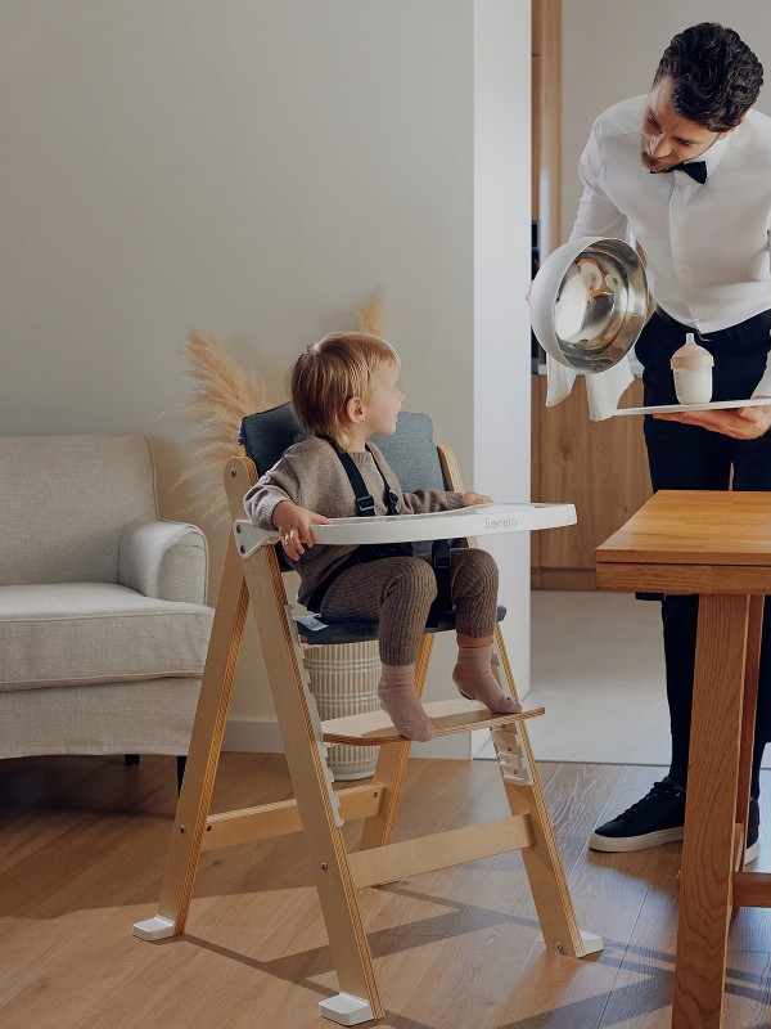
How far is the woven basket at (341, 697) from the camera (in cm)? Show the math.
Edges: (340, 643), (347, 782)
Actual size ≈ 31.2 cm
Apparent size = √((347 − 340)² + (782 − 643)²) = 139 px
Focal length ≈ 1420 px
Depth = focal length × actual size ÷ apparent size = 1420 × 31.2 ÷ 139 = 318.7 cm
